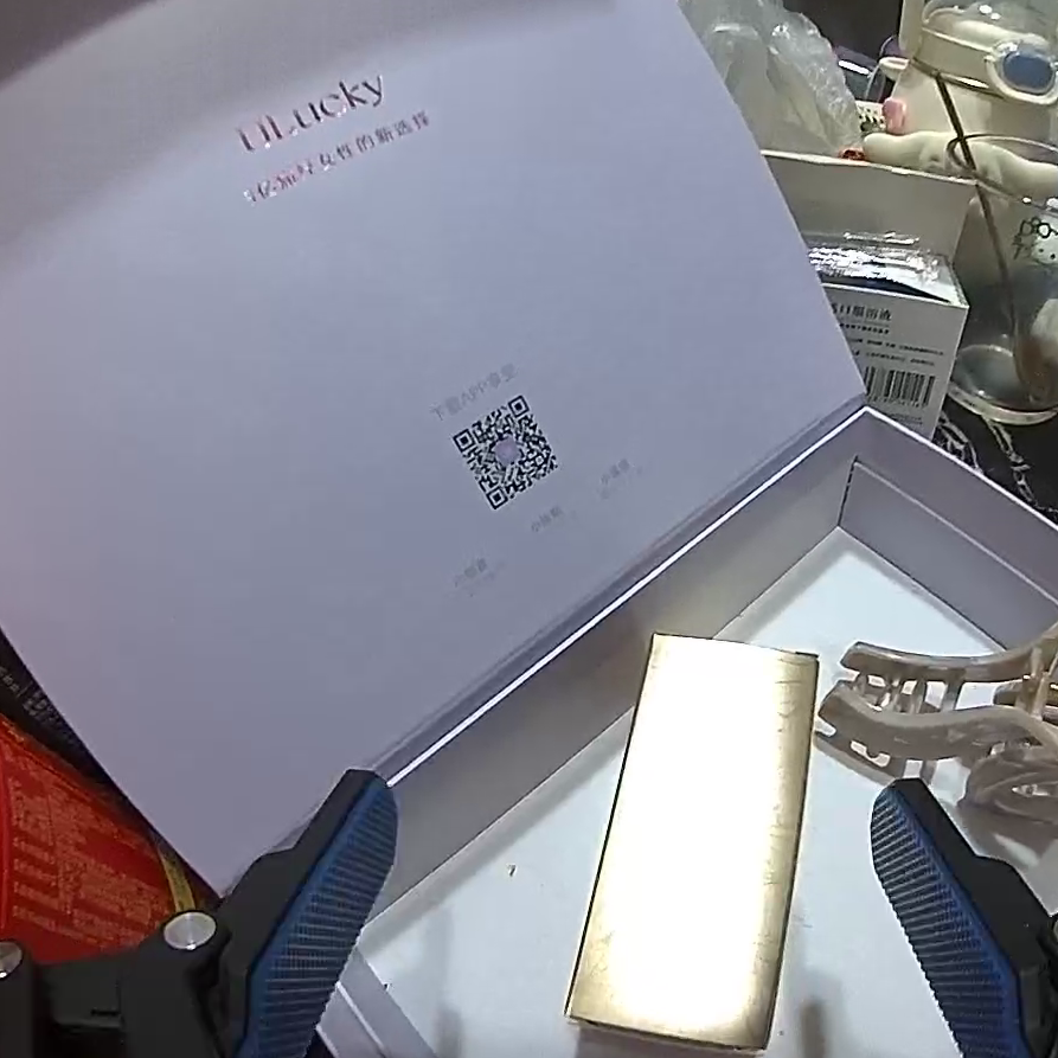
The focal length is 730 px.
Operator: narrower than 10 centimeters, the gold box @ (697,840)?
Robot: Yes.
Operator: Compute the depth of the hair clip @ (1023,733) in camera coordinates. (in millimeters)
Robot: 156 millimeters.
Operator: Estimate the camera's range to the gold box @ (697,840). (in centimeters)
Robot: 15.7 centimeters.
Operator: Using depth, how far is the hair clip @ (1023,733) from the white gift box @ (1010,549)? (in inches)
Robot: 2.5 inches.
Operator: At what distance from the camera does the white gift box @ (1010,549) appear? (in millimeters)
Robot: 196 millimeters.
